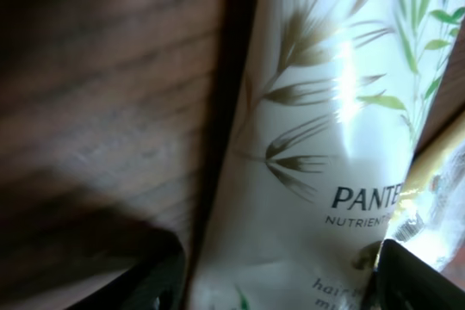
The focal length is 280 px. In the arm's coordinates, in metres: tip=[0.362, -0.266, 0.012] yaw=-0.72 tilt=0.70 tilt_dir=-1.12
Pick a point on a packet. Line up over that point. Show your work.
Packet: at (348, 56)
Where the gripper would land: (272, 254)
Offset right in the image: about 0.020 m
Offset up in the image: about 0.064 m
Image right, in the arm's axes = (cos(yaw), sin(yaw)) = (cos(-0.72), sin(-0.72)) = (0.752, -0.659)
Image up, in the arm's axes = (-sin(yaw), cos(yaw)) = (0.659, 0.752)
Move = offset right * image right + offset up * image up = 0.020 * (0.752, -0.659) + 0.064 * (0.659, 0.752) = (0.057, 0.035) m
New position = tip + move = (0.362, -0.266) + (0.057, 0.035) = (0.419, -0.231) m
Distance to move = sqrt(0.057^2 + 0.035^2) = 0.067 m
Lined up already (within 0.02 m)? 0.067 >= 0.02, so no
